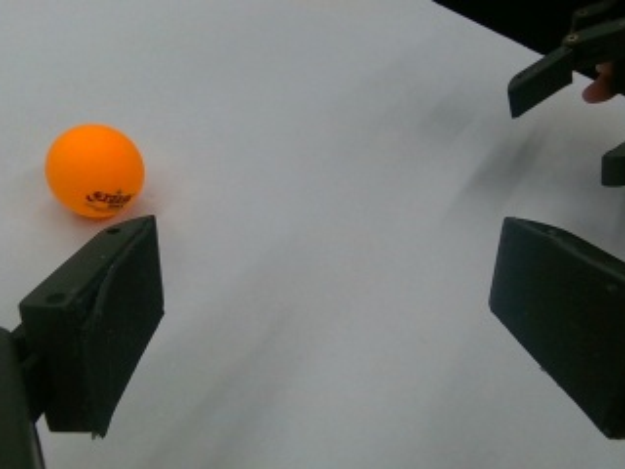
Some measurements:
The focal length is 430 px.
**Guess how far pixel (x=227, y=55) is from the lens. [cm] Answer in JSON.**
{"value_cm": 30}

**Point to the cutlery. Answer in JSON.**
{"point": null}

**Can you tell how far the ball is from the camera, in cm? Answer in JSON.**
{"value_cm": 17}

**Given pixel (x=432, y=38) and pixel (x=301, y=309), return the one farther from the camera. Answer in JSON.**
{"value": "pixel (x=432, y=38)"}

